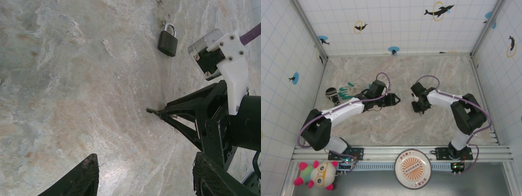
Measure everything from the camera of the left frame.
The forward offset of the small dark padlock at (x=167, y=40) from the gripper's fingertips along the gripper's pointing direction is 20.7 cm.
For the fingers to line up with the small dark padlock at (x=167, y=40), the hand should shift 3.3 cm right.
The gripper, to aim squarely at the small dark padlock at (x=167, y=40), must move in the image up.
